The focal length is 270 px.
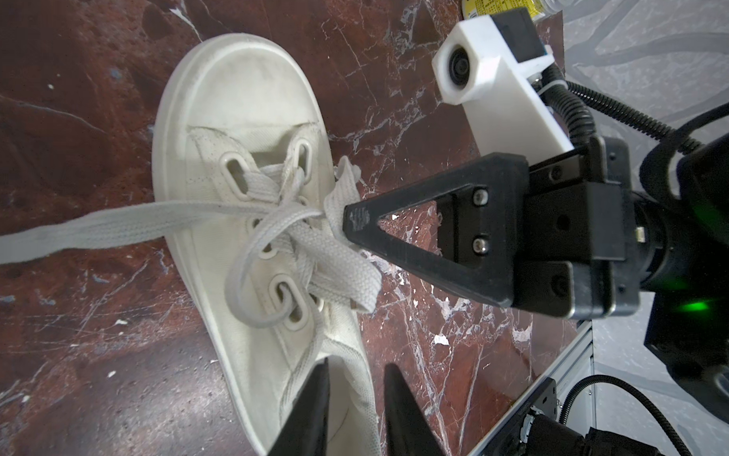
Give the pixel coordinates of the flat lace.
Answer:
[100, 227]

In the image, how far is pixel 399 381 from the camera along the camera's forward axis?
83 mm

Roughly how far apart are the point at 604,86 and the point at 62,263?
0.767 m

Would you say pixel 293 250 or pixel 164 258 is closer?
pixel 293 250

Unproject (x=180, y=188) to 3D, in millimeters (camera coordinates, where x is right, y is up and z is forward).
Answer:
(-89, 18, 126)

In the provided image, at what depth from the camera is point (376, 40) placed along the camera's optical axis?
0.799 feet

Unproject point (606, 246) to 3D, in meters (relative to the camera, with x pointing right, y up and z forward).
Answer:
(0.087, -0.006, 0.099)

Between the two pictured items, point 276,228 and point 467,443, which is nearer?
point 276,228

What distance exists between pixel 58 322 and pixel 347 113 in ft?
0.710

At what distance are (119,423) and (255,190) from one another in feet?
0.472

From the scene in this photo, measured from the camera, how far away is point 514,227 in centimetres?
12.3

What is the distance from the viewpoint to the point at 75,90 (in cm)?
13.1

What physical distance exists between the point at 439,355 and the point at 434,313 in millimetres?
46

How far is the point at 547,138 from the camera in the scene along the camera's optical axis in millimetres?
134

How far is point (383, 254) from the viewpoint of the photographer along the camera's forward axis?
0.125 metres

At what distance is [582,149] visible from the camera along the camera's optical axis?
4.51 inches

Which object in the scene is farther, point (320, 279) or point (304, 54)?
point (304, 54)

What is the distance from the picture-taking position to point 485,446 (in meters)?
0.358
